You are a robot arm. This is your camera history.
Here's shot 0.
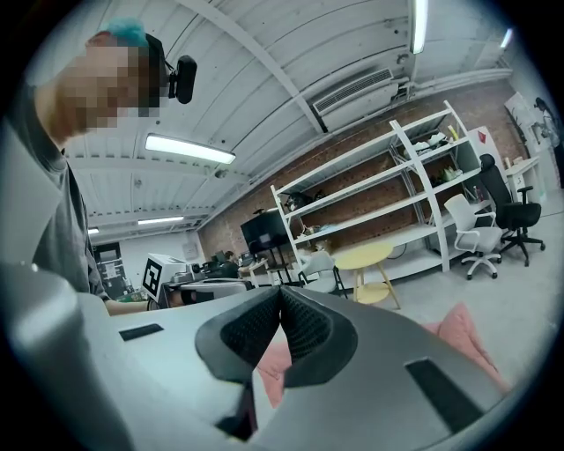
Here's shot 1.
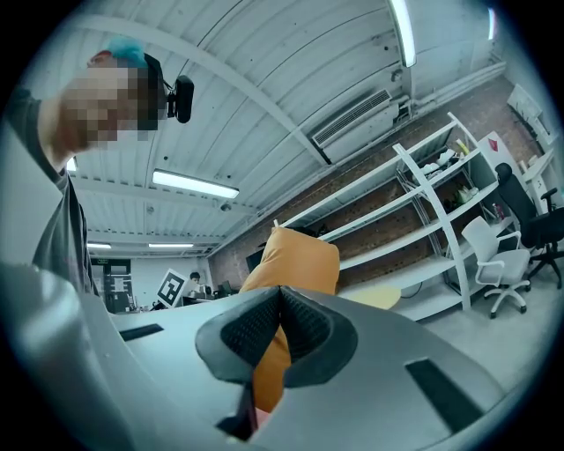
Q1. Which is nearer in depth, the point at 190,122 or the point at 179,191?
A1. the point at 190,122

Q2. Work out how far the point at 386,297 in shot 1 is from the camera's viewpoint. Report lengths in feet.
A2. 2.7 feet

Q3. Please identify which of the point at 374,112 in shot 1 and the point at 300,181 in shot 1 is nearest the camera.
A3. the point at 374,112 in shot 1

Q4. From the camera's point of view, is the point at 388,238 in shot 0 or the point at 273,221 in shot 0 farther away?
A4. the point at 273,221 in shot 0

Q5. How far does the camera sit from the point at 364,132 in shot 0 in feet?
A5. 6.2 feet

